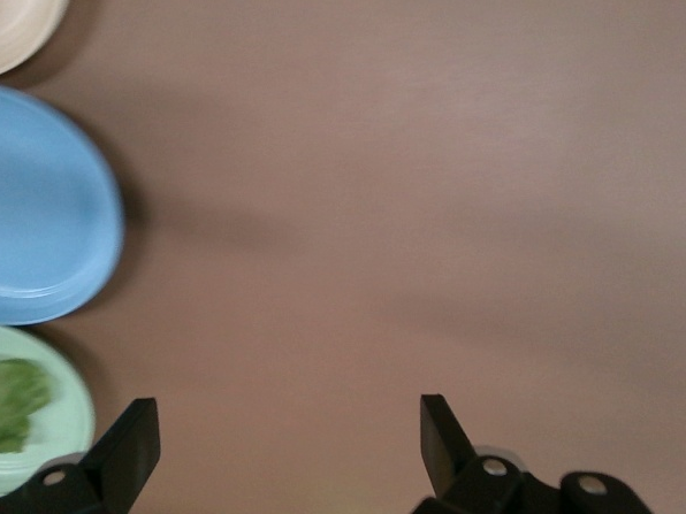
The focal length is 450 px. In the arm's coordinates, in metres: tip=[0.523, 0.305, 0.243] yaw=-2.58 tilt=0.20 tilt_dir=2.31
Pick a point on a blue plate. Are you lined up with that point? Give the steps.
Blue plate: pixel (35, 200)
Where the gripper would land: (295, 221)
Offset right in the picture ≈ -0.220 m
Offset up in the picture ≈ 0.026 m
Picture right, in the arm's axes = (cos(yaw), sin(yaw)) = (cos(-2.58), sin(-2.58)) = (-0.846, -0.533)
Picture up, in the arm's axes = (-sin(yaw), cos(yaw)) = (0.533, -0.846)
Move = offset right × picture right + offset up × picture up = -0.220 × (-0.846, -0.533) + 0.026 × (0.533, -0.846) = (0.200, 0.095) m
Target = tip + move = (0.523, 0.305) + (0.200, 0.095) = (0.723, 0.400) m
Distance to move = √(0.200² + 0.095²) = 0.221 m
Lined up (within 0.02 m)? 0.221 ≥ 0.02, so no
